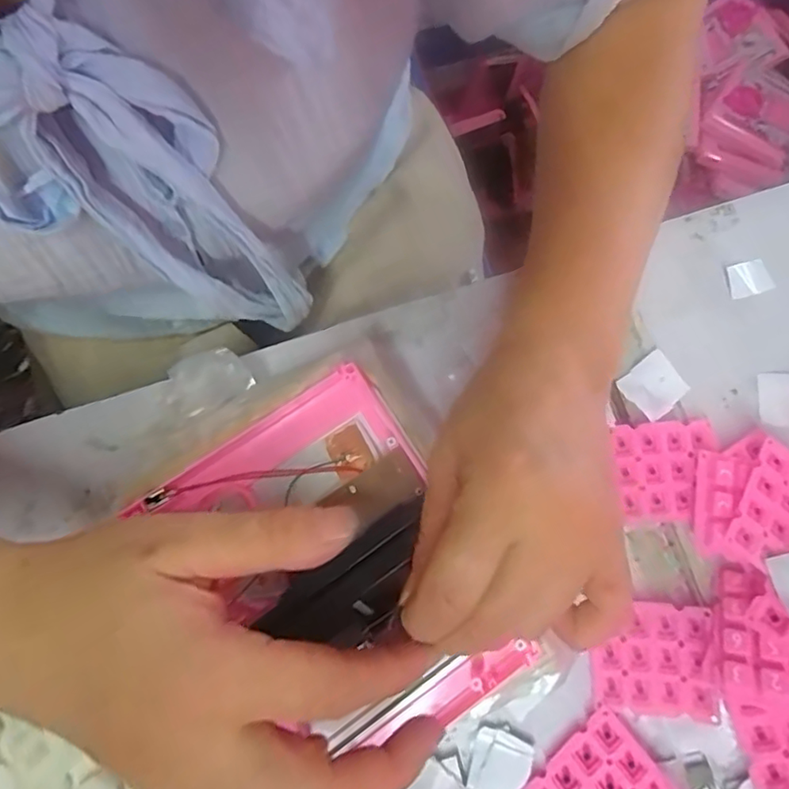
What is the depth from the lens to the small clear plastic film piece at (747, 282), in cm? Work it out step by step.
Edges: (727, 287), (771, 276)
True span parallel to the image plane ≈ 2.7 cm
Apparent span = √((771 − 727)² + (287 − 276)²) = 45 px
Focal length ≈ 570 px
Distance = focal length × true span ÷ apparent span = 570 × 2.7 ÷ 45 = 34.2 cm
